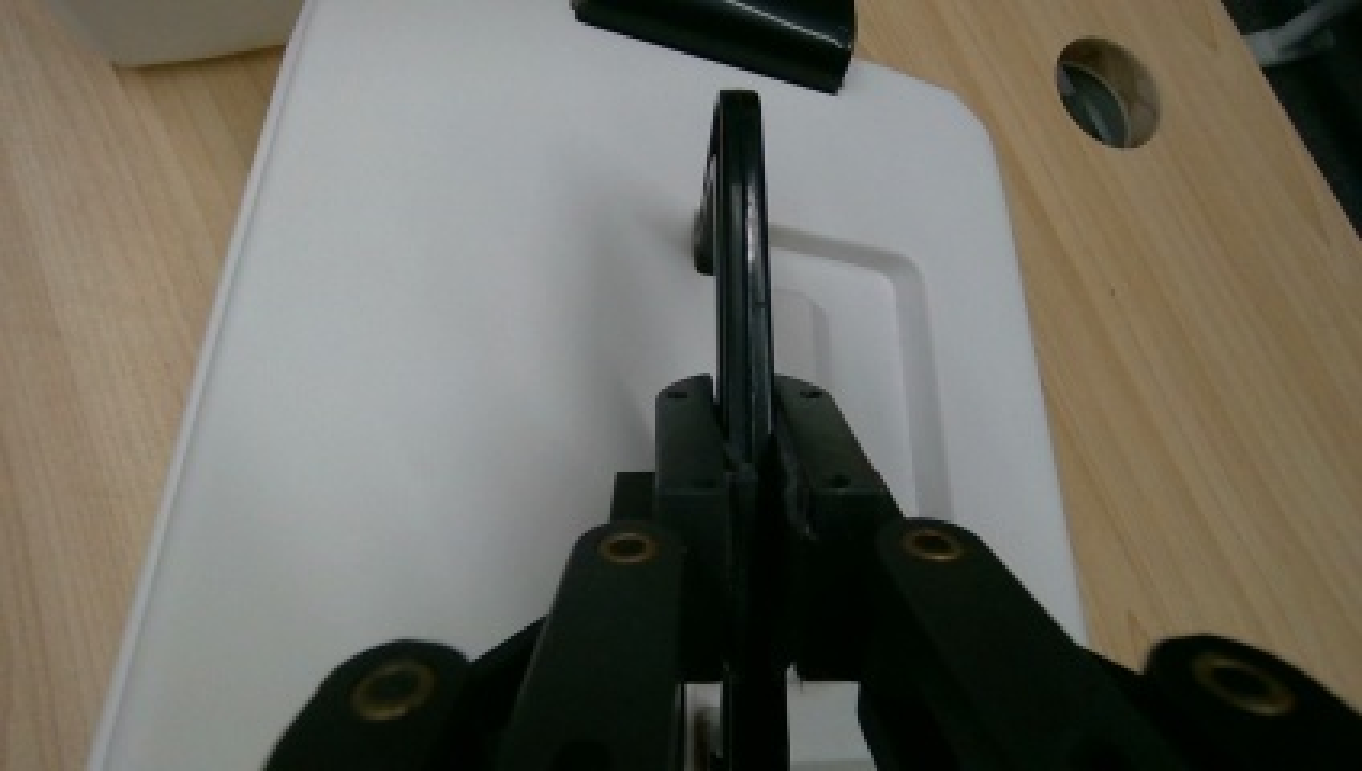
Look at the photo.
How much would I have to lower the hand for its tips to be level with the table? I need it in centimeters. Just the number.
9.5
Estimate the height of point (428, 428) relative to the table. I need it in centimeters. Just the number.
2.0
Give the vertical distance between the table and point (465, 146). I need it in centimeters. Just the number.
1.5
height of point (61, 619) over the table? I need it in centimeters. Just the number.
0.0
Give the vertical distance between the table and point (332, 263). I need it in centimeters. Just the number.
2.0
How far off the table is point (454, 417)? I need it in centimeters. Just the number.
2.0
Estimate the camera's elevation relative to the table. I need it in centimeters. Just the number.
20.1
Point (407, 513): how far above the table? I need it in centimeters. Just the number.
2.2
